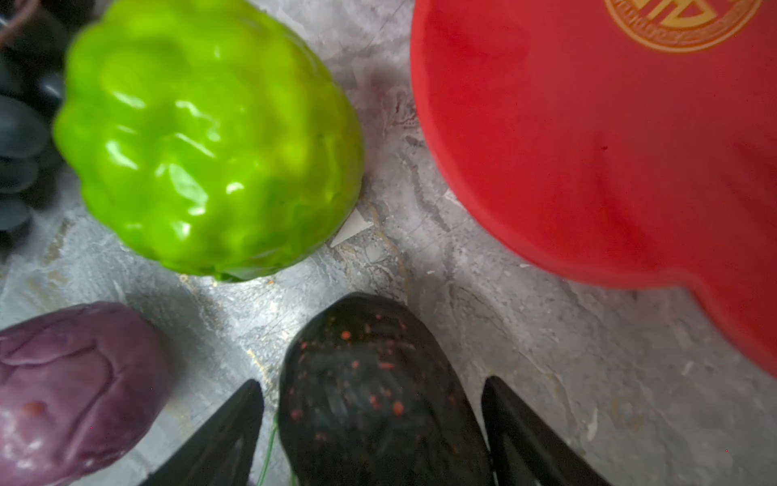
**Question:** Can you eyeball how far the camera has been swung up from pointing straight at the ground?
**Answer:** 3 degrees

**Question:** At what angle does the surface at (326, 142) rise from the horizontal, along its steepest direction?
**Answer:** 68 degrees

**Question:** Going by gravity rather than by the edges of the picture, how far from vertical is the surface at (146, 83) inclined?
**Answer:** 71 degrees

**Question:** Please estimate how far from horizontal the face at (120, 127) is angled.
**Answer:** 11 degrees

